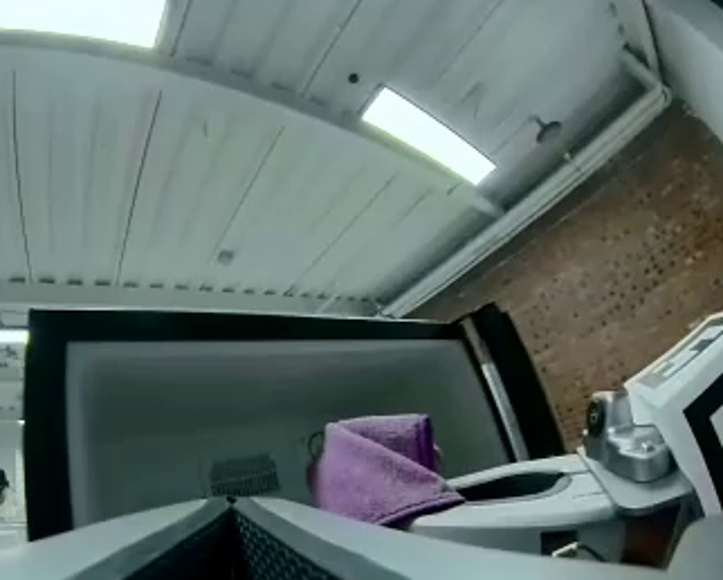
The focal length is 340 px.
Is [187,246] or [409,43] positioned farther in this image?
[187,246]

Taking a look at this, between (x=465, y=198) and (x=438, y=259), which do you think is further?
(x=438, y=259)

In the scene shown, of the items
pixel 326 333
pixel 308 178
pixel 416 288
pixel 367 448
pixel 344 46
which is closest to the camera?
pixel 367 448

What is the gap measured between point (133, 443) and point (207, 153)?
6.167ft

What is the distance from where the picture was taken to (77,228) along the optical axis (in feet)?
5.447

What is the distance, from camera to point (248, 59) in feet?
4.728

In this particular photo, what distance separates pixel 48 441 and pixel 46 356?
4.2 centimetres

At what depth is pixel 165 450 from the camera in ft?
0.914

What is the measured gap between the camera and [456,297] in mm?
3718

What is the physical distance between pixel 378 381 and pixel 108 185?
79.05 inches

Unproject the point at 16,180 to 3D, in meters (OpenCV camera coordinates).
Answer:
(-1.774, -0.699, 1.187)

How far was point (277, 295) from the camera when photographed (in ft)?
11.199

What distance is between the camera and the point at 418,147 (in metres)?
1.906

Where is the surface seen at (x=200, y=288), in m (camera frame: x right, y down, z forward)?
(-1.418, -0.037, 2.815)

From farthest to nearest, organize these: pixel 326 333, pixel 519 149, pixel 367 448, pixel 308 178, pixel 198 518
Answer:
pixel 519 149, pixel 308 178, pixel 326 333, pixel 367 448, pixel 198 518

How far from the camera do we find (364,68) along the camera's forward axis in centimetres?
175.3

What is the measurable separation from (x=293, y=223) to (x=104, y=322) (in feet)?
8.342

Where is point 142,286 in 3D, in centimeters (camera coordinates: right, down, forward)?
(-180.5, -7.3, 244.1)

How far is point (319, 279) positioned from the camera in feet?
11.330

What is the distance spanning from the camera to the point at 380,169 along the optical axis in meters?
2.464

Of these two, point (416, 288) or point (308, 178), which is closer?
point (308, 178)

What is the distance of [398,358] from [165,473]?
0.259 m

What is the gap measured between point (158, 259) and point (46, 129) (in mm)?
1297
